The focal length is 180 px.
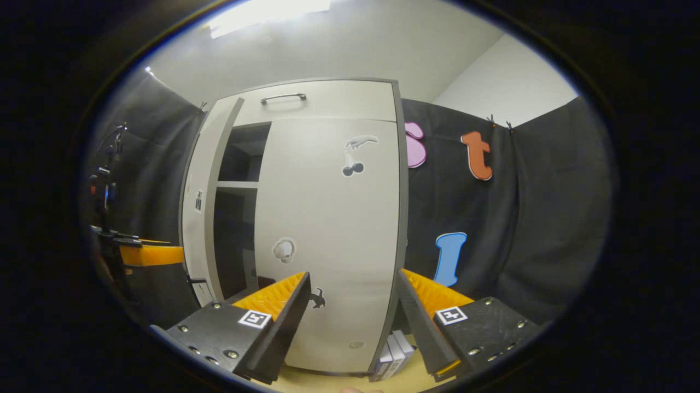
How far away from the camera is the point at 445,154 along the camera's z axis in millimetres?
656

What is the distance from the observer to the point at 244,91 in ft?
1.11

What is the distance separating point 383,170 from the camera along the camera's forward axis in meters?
0.29

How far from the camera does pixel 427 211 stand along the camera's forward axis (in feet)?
2.13

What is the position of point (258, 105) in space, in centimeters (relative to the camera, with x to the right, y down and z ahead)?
(-22.8, -26.5, 32.9)

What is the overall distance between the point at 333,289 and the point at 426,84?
2389mm

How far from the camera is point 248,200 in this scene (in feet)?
2.00

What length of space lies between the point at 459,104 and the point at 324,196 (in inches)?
77.01

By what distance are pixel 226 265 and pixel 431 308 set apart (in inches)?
25.32

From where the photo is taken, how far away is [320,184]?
0.901ft

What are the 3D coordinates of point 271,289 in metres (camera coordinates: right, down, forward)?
(-0.059, 0.076, 0.106)

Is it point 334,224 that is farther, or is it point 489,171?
point 489,171

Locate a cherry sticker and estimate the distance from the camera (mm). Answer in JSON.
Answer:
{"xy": [354, 170], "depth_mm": 281}

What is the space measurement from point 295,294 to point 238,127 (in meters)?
0.42

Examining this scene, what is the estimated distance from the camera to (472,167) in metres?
0.64

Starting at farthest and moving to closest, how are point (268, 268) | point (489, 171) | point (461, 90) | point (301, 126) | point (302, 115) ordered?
point (461, 90) > point (489, 171) > point (302, 115) > point (301, 126) > point (268, 268)

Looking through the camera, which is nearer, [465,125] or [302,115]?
[302,115]

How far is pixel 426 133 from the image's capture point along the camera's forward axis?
67.1 centimetres
